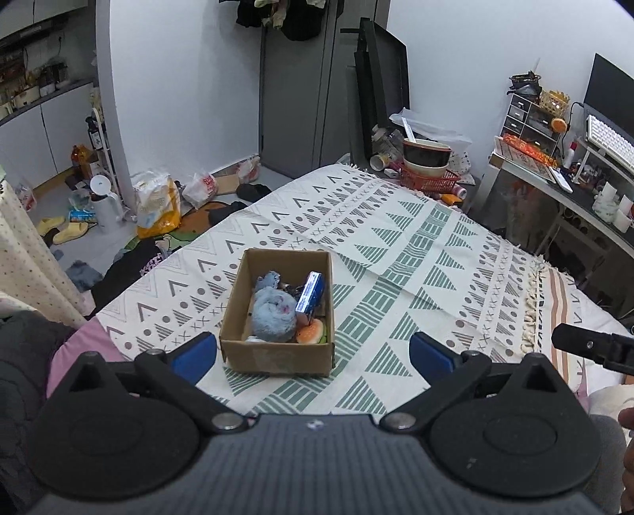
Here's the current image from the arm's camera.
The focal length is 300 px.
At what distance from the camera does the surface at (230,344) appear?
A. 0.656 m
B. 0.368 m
B.
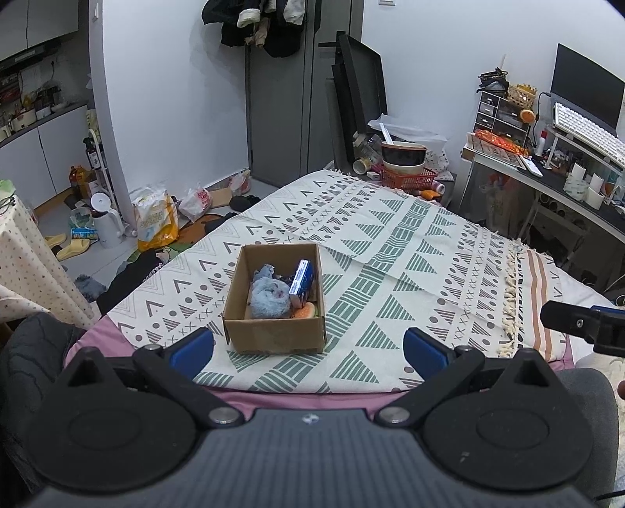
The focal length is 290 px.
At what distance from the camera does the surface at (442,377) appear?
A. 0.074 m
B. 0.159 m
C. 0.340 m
A.
